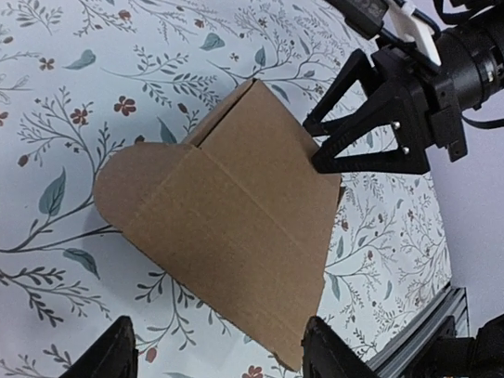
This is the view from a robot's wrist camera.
fingertip plane to the cardboard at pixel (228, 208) - 6 cm.
